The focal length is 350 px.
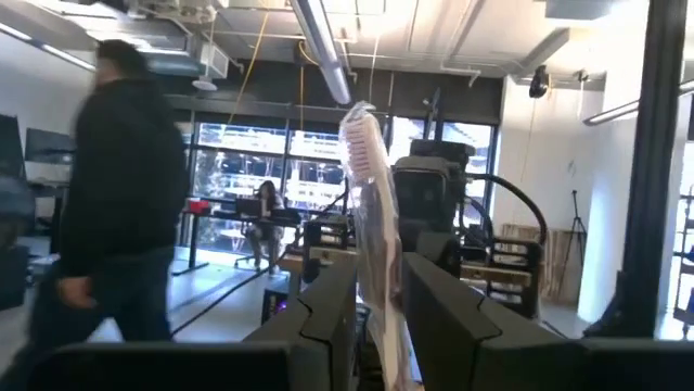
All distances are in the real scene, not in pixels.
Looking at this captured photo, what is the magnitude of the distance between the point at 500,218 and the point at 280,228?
2.627 metres

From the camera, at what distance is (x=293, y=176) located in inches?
183.20

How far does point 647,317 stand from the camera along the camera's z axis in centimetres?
49.0

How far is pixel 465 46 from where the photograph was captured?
12.689ft

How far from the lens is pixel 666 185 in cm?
48.9

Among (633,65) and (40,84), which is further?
(40,84)

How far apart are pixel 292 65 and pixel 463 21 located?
222.0 cm

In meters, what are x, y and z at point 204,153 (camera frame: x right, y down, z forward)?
(-1.981, -0.618, 4.788)

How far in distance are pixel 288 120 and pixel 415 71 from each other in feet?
5.771

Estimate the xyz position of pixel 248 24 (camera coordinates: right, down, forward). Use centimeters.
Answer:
(-110.8, -192.2, 384.8)

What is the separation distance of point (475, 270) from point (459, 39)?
4004 mm

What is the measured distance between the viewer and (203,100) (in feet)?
15.696

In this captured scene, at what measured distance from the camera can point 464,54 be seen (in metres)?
4.037

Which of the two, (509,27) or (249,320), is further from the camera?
(509,27)

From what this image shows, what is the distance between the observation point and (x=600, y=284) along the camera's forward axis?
3.692 meters

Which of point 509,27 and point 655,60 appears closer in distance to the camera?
point 655,60

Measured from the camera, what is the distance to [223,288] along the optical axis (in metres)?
3.738
